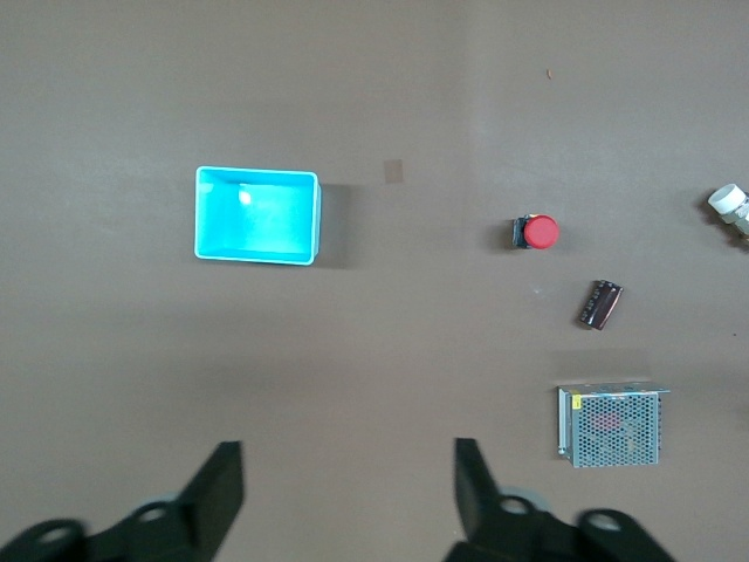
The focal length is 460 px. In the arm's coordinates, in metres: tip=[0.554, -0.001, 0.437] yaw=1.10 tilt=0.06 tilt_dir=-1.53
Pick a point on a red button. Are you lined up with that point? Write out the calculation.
Red button: pixel (542, 228)
Where the gripper would land: (388, 293)
Offset right in the picture ≈ 0.179 m
Offset up in the picture ≈ 0.082 m
Picture right, in the arm's axes = (cos(yaw), sin(yaw)) = (cos(1.10), sin(1.10)) = (0.454, 0.891)
Picture up, in the arm's axes = (-sin(yaw), cos(yaw)) = (-0.891, 0.454)
Move = offset right * picture right + offset up * picture up = 0.179 * (0.454, 0.891) + 0.082 * (-0.891, 0.454) = (0.008, 0.197) m
Goal = tip + move = (0.554, -0.001) + (0.008, 0.197) = (0.562, 0.196) m
Distance to move = sqrt(0.008^2 + 0.197^2) = 0.197 m
Lined up (within 0.02 m)? 0.197 >= 0.02, so no
